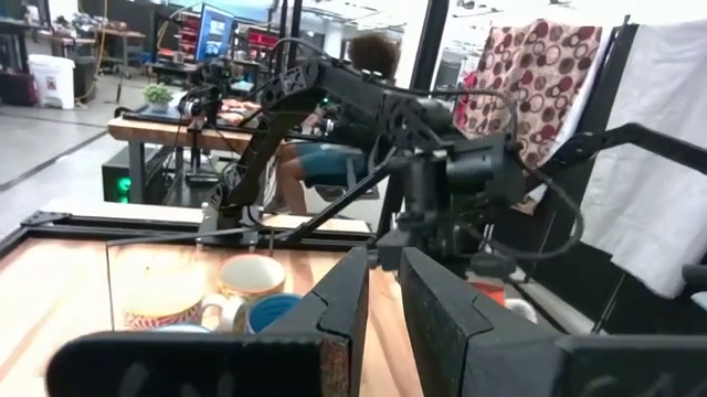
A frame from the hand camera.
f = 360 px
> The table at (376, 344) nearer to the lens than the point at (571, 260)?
yep
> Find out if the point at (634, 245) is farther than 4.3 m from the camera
nope
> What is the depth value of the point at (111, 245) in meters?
0.71
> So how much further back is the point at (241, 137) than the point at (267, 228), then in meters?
0.92
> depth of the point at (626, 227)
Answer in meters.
2.05
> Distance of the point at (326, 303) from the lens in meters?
0.07
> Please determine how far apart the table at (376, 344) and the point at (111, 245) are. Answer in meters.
0.56
